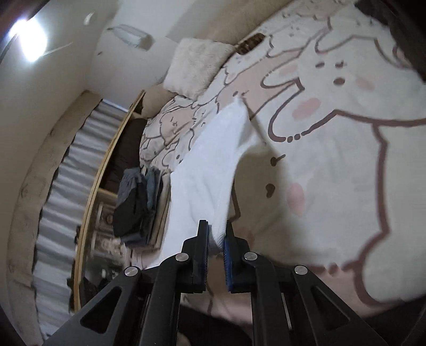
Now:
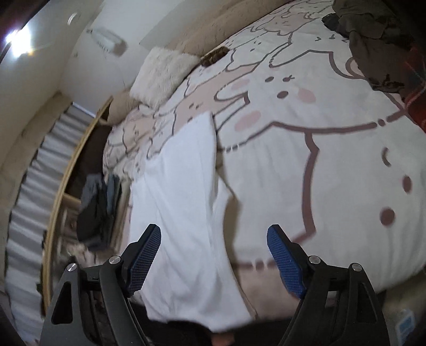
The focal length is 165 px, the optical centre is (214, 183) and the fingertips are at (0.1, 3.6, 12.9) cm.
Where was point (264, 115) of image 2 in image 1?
[324, 103]
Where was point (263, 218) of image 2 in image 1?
[337, 217]
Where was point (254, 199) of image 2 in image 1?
[326, 195]
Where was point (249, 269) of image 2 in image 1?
[321, 273]
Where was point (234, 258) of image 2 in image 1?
[304, 261]
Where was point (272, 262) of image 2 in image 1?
[347, 266]
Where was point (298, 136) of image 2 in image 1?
[365, 127]
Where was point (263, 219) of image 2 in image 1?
[337, 218]
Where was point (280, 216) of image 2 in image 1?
[356, 215]
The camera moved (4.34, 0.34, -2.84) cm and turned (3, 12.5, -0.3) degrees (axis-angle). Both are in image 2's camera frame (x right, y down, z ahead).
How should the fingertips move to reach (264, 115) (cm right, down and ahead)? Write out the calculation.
In image 1: (324, 103)
Lens distortion: too large to triangulate
Depth ~ 27.4 cm
Right of the camera ~ 9.1 cm
Down from the camera ~ -12.4 cm
Offset = (right, down, depth) - fingertips = (9.1, -12.4, 27.4) - (0.1, 3.6, 12.9) = (9.0, -16.0, 14.5) cm
Between the fingers? no
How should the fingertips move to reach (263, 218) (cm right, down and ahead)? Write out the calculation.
In image 1: (337, 217)
Lens distortion: too large to triangulate
Depth ~ 20.0 cm
Right of the camera ~ 6.2 cm
Down from the camera ~ 4.4 cm
Offset = (right, down, depth) - fingertips = (6.2, 4.4, 20.0) - (0.1, 3.6, 12.9) = (6.1, 0.8, 7.1) cm
Between the fingers? no
